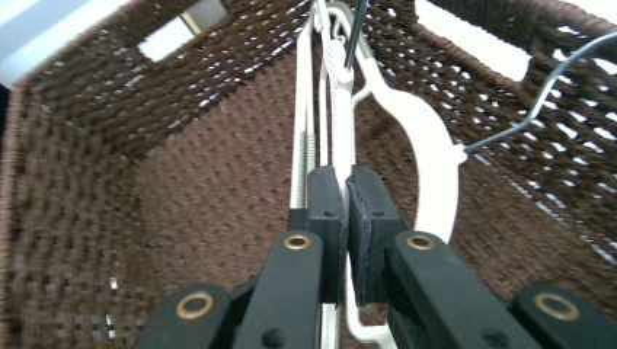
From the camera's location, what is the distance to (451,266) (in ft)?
0.209

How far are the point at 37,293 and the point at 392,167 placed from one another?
223 mm

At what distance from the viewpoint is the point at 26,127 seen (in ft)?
0.701

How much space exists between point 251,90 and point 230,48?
4.3 cm

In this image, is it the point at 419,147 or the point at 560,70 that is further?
the point at 560,70

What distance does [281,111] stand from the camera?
0.971 ft

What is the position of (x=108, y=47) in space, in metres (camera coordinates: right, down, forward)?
(-0.160, -0.102, 0.250)

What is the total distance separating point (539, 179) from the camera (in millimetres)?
190

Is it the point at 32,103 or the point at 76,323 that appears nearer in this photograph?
the point at 76,323

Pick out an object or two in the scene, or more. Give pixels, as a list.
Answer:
- white hanger (342, 109)

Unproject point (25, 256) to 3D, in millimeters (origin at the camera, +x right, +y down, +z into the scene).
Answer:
(-144, 42, 159)

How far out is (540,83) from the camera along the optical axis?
0.145 metres

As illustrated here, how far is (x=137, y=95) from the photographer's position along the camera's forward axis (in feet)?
0.937

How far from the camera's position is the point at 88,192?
9.09 inches

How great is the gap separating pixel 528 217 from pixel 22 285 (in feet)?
0.915

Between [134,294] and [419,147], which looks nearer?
[419,147]

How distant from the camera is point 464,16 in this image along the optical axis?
15.7 cm

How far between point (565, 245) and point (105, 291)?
0.277 m
